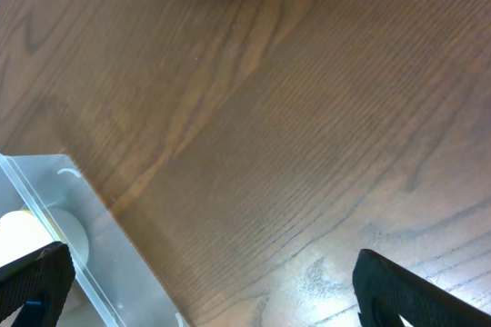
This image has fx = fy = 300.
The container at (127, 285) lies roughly 0.334 metres from the fingertips.
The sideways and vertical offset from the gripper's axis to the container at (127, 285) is 0.108 metres left and 0.235 metres down.
